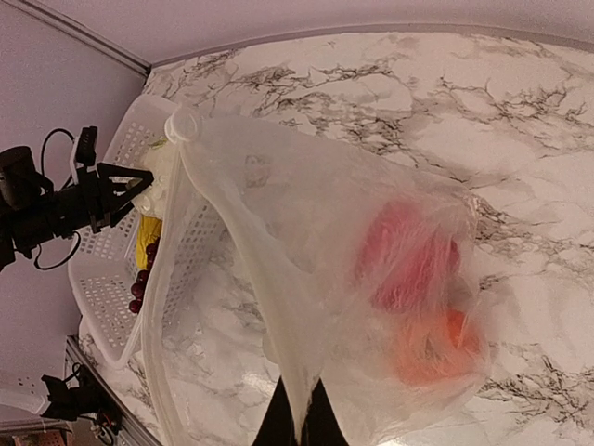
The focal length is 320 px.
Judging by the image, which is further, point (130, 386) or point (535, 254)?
point (130, 386)

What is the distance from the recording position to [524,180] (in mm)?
251

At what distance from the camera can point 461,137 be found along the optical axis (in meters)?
0.292

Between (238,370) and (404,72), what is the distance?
0.421 m

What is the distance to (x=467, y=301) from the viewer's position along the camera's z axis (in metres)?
0.259

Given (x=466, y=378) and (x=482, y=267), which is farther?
(x=482, y=267)

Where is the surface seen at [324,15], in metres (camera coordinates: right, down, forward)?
(0.051, -0.299, 0.401)

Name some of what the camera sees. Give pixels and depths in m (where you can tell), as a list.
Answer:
- red pepper [404, 251]
- orange fruit [441, 348]: 0.233 m
- zip-top bag [306, 232]

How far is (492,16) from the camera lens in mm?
278

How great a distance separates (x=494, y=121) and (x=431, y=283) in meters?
0.184

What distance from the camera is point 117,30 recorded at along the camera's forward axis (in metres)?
0.551

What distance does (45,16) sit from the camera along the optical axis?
0.461 meters

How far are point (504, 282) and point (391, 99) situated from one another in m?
0.233

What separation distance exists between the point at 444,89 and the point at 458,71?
32mm

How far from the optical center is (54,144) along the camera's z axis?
58.2 cm

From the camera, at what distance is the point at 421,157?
31.2cm

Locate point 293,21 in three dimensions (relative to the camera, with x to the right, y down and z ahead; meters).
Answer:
(0.007, -0.309, 0.434)

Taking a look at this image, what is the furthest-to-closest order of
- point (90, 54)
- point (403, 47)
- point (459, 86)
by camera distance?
point (90, 54) > point (403, 47) > point (459, 86)
